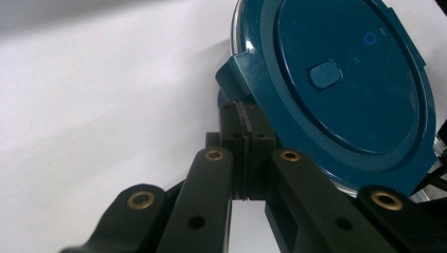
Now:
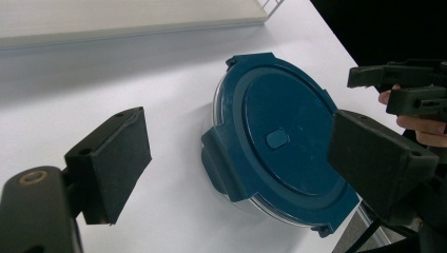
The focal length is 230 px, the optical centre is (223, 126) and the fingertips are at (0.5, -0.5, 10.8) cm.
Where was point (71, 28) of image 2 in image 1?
out of view
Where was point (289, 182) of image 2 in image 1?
[342, 136]
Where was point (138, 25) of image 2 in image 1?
out of view
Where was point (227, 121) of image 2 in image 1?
[252, 49]
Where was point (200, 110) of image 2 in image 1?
[218, 47]
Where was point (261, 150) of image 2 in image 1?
[303, 91]
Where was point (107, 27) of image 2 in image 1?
out of view
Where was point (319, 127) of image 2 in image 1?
[382, 60]
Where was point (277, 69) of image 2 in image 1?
out of view
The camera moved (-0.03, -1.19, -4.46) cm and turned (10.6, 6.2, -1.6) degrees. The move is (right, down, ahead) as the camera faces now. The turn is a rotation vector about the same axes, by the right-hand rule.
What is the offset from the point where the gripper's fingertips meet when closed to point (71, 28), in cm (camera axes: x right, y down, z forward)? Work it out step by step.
Match in image 1: out of view, so can't triangulate
Depth ≈ 18.5 cm
Right of the camera ≈ -12.4 cm
Down from the camera ≈ -8.0 cm
From the fingertips = (right, down, depth) − fingertips = (-12.4, -8.0, 18.5) − (0.5, -0.5, 10.8) = (-12.9, -7.5, 7.7) cm
If I closed now, would that point be between the fingertips? no
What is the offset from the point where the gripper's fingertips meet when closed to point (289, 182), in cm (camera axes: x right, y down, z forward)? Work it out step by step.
Match in image 1: (342, 136)
Lens distortion: small
Without the rotation = (342, 136) rotated by (-10.6, -6.2, 1.6) degrees = (314, 181)
Parallax in x = 314 − 289 = 25 px
Pixels from centre = 314 − 223 = 91 px
Depth = (focal length × move right − pixels from centre × move ahead) ÷ parallax = (230 × (-0.03) − 91 × (-4.46)) ÷ 25 = (-6.9 − (-405.86)) ÷ 25 = 398.96 ÷ 25 = 16.0 cm
Right of the camera = (x − centre x) × depth ÷ focal length = (289 − 223) × 16.0 ÷ 230 = 4.6 cm
Down from the camera = (y − centre y) × depth ÷ focal length = (182 − 126) × 16.0 ÷ 230 = 3.9 cm
From the fingertips = (right, down, depth) − fingertips = (4.6, 3.9, 16.0) − (0.5, -0.5, 10.8) = (4.1, 4.4, 5.2) cm
If I closed now, would that point be between the fingertips? no
